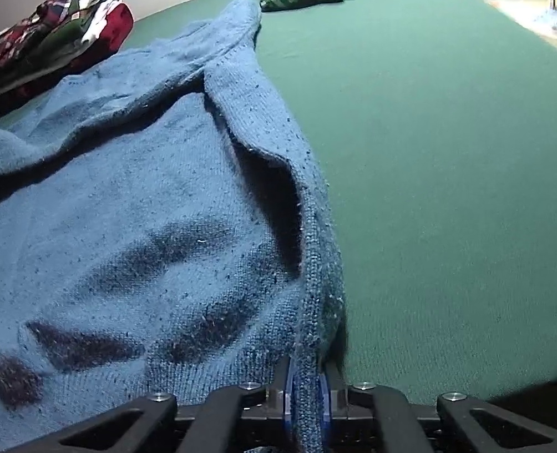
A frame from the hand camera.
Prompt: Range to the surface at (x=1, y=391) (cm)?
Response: 18.7 centimetres or so.

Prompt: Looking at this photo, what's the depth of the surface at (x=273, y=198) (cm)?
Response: Close to 23.0 centimetres.

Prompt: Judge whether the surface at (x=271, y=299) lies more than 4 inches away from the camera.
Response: Yes.

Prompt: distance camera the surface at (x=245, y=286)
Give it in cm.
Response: Around 19.3 centimetres.

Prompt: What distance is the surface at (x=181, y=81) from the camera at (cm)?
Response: Somewhere near 35.7 centimetres.

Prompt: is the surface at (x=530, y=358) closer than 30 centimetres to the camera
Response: Yes.

